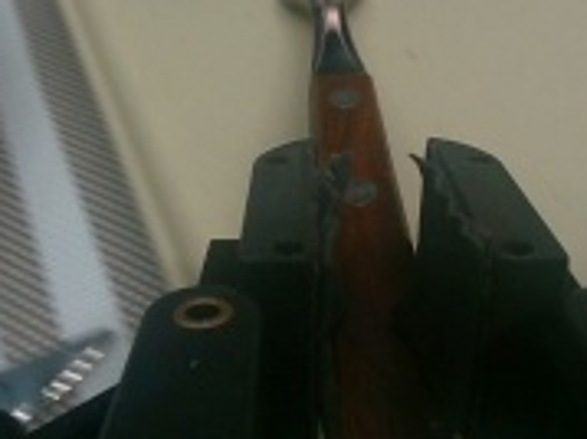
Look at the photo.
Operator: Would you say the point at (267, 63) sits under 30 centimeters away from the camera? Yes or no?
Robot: Yes.
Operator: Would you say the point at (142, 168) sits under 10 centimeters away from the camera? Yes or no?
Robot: No.
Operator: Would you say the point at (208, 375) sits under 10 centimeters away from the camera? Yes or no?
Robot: Yes.
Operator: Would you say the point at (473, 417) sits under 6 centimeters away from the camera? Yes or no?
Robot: No.
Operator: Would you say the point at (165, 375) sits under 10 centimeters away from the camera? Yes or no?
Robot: Yes.
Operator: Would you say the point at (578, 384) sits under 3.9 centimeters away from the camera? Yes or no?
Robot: No.
